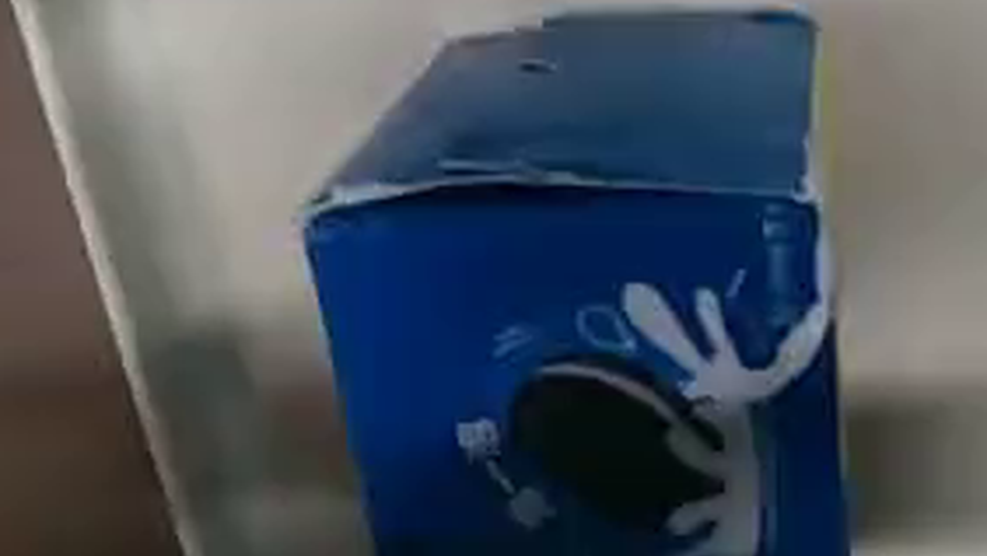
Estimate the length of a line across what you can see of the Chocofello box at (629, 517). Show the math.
True span ≈ 4.8 cm
Endpoints: (372, 533), (840, 504)
Span in pixels = √((840 − 372)² + (533 − 504)²) = 469 px
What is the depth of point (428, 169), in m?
0.13
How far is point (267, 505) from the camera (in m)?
0.23
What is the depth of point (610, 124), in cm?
13.9
